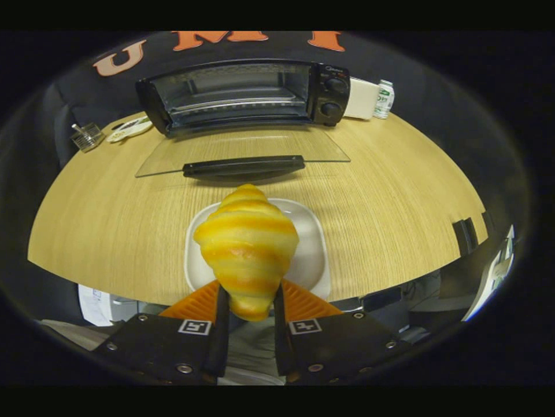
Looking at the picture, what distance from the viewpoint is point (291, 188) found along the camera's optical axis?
0.784 feet

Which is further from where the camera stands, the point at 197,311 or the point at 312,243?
the point at 312,243

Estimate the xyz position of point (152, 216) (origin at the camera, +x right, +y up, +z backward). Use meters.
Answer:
(-0.161, -0.011, -0.207)

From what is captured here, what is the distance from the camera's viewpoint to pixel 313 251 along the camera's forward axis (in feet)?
0.636

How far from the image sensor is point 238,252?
0.334ft

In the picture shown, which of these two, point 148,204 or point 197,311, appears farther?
point 148,204

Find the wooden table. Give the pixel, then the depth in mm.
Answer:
(108, 220), 201 mm

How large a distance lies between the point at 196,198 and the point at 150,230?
77 millimetres

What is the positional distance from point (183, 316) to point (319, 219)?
179mm

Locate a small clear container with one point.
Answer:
[87, 138]

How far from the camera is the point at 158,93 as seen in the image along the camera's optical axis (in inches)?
8.47

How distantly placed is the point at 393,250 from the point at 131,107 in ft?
3.633

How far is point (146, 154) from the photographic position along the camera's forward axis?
28.4cm

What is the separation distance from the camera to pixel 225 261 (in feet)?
0.336

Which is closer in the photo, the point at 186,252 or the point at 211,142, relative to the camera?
the point at 186,252

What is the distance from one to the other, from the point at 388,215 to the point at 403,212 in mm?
32

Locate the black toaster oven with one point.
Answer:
[247, 93]

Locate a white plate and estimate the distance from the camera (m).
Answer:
(313, 255), 0.192 m

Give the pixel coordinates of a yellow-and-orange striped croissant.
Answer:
(247, 244)

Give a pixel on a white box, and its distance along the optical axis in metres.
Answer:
(361,98), 0.350 metres

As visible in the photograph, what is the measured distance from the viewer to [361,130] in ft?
1.104

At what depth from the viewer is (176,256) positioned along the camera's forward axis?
18.2cm

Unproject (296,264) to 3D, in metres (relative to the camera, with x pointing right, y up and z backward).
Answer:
(0.021, -0.066, -0.186)
